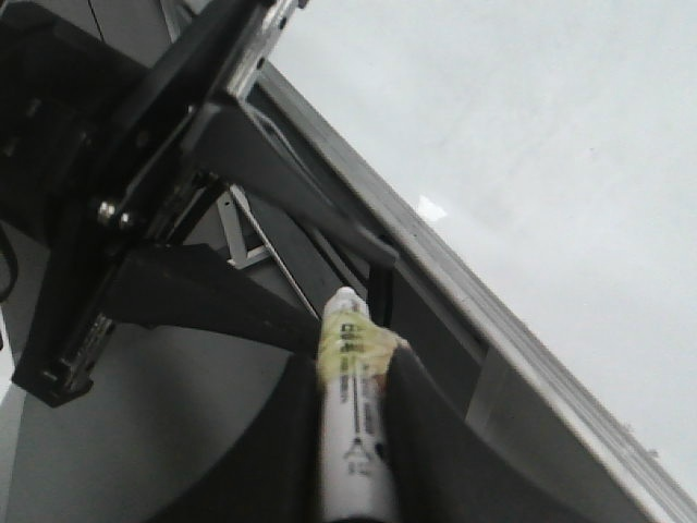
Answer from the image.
<question>How far apart are the surface at (334,132) and the surface at (100,326) in real space, point to point?
1: 15.2 centimetres 2: 25.0 centimetres</question>
<answer>2</answer>
<question>How far apart are the surface at (529,102) and the surface at (138,474) in real space, point to point?
1: 69.9 centimetres 2: 111.3 centimetres</question>
<answer>2</answer>
<question>How far apart are the surface at (123,136) and the surface at (552,269) in real space, point to point?
1: 20.9 centimetres 2: 10.1 centimetres 3: 14.5 centimetres 4: 7.0 centimetres</question>
<answer>1</answer>
<question>What's the z-distance of the surface at (100,326) from the camera?
1: 17.5 centimetres 2: 35.7 centimetres</question>
<answer>1</answer>
<question>Quick one: depth of the surface at (552,269)?
1: 120.0 centimetres 2: 27.2 centimetres 3: 57.1 centimetres 4: 252.3 centimetres</question>
<answer>2</answer>
